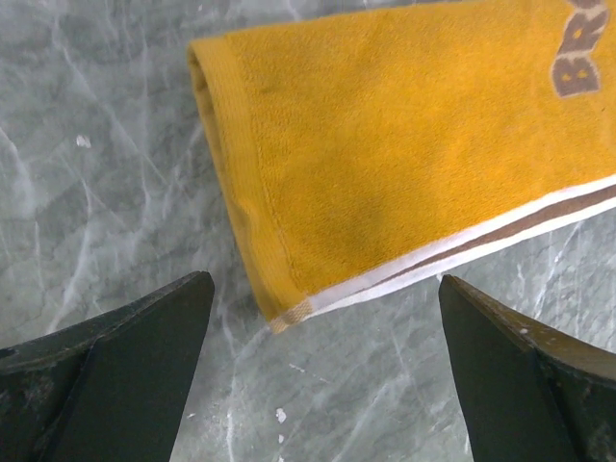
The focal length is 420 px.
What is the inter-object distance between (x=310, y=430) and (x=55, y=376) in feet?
0.485

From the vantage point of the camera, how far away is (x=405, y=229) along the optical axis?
7.60 inches

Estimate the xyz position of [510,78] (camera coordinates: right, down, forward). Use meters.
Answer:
(0.107, -0.081, 0.210)

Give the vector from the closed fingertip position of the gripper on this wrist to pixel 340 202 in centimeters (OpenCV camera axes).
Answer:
(0.8, -3.1, 3.4)

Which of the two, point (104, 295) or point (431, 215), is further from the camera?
point (431, 215)

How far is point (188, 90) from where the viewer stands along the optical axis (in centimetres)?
17.2

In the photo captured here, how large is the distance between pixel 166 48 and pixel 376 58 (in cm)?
8.8

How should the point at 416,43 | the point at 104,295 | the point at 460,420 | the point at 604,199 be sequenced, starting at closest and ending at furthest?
1. the point at 104,295
2. the point at 416,43
3. the point at 460,420
4. the point at 604,199

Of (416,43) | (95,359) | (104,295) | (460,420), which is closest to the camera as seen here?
(95,359)

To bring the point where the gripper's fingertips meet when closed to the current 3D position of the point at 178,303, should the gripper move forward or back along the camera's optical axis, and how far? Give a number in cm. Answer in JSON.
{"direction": "back", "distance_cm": 2.7}

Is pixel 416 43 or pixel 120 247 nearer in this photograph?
pixel 120 247

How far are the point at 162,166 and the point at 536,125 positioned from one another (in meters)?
0.191

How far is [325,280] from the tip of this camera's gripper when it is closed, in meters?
0.031

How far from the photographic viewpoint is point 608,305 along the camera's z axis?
10.20 inches

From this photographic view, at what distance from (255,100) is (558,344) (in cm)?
13.6

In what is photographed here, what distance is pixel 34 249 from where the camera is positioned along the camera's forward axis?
0.517 feet

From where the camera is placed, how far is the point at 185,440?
17.7cm

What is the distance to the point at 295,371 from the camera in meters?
0.191

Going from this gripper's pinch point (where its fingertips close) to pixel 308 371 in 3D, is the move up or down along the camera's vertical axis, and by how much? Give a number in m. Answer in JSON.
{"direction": "down", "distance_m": 0.047}

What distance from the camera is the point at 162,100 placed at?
0.554 feet

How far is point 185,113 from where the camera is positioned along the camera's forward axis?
0.564 ft

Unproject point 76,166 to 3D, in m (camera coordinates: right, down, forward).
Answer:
(-0.085, -0.024, 0.161)

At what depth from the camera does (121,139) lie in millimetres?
165

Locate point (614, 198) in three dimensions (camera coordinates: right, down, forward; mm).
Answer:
(197, -21, 250)

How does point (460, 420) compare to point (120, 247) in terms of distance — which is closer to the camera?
point (120, 247)

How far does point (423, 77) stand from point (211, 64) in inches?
3.80
